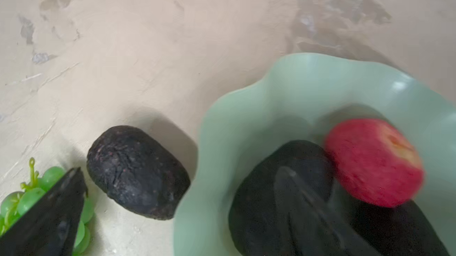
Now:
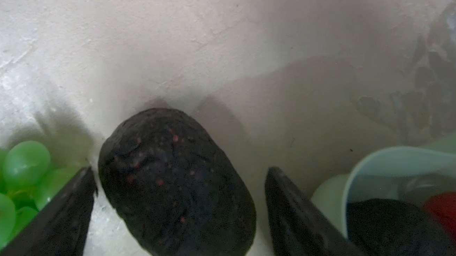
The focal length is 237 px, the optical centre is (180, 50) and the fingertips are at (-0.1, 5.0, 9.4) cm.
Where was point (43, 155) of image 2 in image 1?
[61, 171]
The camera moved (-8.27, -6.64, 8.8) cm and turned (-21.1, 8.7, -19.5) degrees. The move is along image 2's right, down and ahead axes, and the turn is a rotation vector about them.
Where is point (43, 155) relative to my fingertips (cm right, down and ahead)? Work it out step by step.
In image 1: (61, 171)
Lens distortion: small
Corrected for the turn = (61, 171) rotated by (21.1, -8.7, 19.5) degrees = (4, 31)
Shift in y = 31 - 155 = -124 px
Pixels from centre = 31 - 50 = -19 px
Depth = (focal length × move down - pixels from centre × move ahead) / shift = (237 × (-6.64) - (-19) × 8.8) / (-124) = (-1573.68 - (-167.2)) / (-124) = -1406.48 / (-124) = 11.3 cm
Right of the camera ≈ -6.5 cm
Down from the camera ≈ 4.7 cm
From the fingertips = (right, down, depth) - fingertips = (-6.5, 4.7, 11.3) - (-0.1, 5.0, 9.4) = (-6.4, -0.3, 1.9) cm
Is that point where the fingertips would close? no
